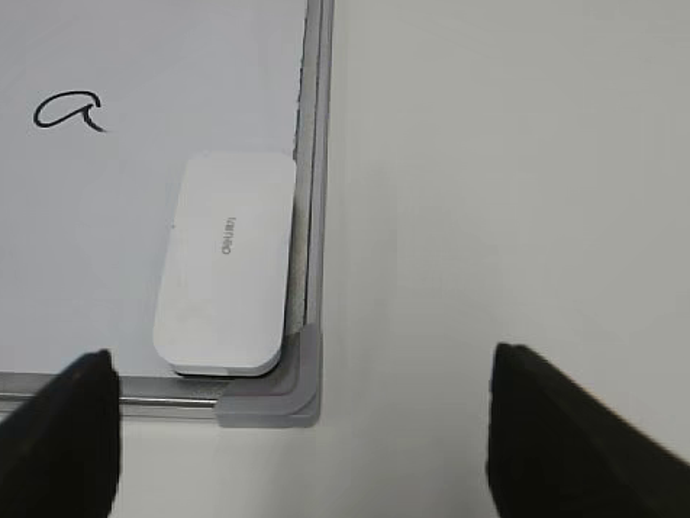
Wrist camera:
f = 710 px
[request] Given 20 centimetres, is the spot at (364, 158) nearer the camera than that? Answer yes or no.
[reply] No
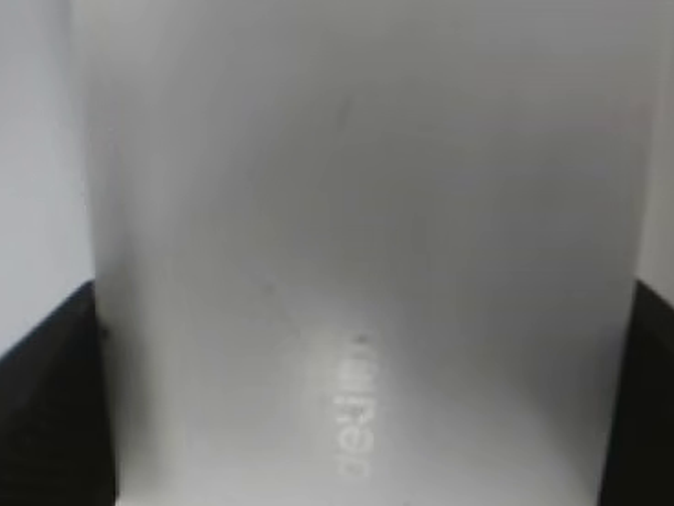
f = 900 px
[request] Given 20 centimetres, is the spot at (125, 270) nearer the camera than that? Answer yes or no.
[reply] Yes
